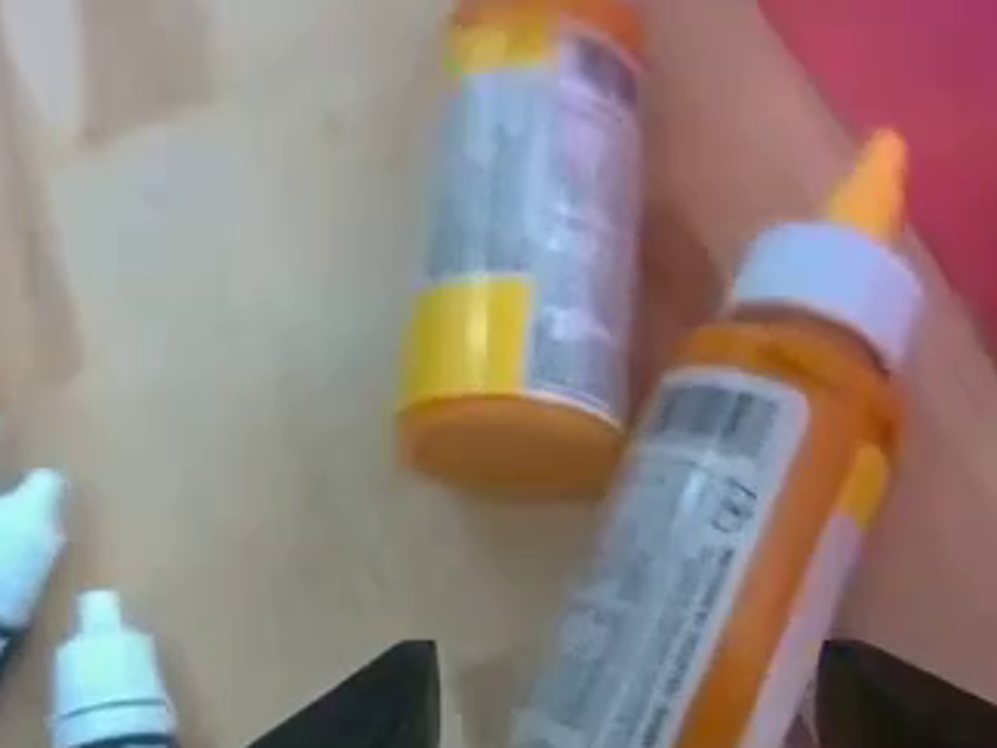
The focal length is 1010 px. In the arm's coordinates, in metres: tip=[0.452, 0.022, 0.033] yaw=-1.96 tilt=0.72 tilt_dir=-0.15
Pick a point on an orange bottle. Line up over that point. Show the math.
Orange bottle: at (696, 620)
Spot straight below the gripper: (660, 707)
Gap right in the image ≈ 0.004 m
Gap up in the image ≈ 0.010 m
Image right, in the arm's axes = (cos(yaw), sin(yaw)) = (cos(-1.96), sin(-1.96)) = (-0.379, -0.925)
Image up, in the arm's axes = (-sin(yaw), cos(yaw)) = (0.925, -0.379)
Move = gap right × image right + gap up × image up = 0.004 × (-0.379, -0.925) + 0.010 × (0.925, -0.379) = (0.008, -0.007) m
Goal = tip + move = (0.452, 0.022) + (0.008, -0.007) = (0.460, 0.015) m
Length of the move = √(0.008² + (-0.007)²) = 0.011 m
Lined up before moving (within 0.02 m)? 0.011 < 0.02, so yes
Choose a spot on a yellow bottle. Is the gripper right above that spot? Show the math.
Yellow bottle: at (521, 238)
Spot straight below the gripper: (660, 707)
Gap right in the image ≈ -0.017 m
Gap up in the image ≈ 0.066 m
Image right, in the arm's axes = (cos(yaw), sin(yaw)) = (cos(-1.96), sin(-1.96)) = (-0.379, -0.925)
Image up, in the arm's axes = (-sin(yaw), cos(yaw)) = (0.925, -0.379)
Move = gap right × image right + gap up × image up = -0.017 × (-0.379, -0.925) + 0.066 × (0.925, -0.379) = (0.067, -0.009) m
Goal = tip + move = (0.452, 0.022) + (0.067, -0.009) = (0.519, 0.013) m
Length of the move = √(0.067² + (-0.009)²) = 0.068 m
Lined up (within 0.02 m)? 0.068 ≥ 0.02, so no
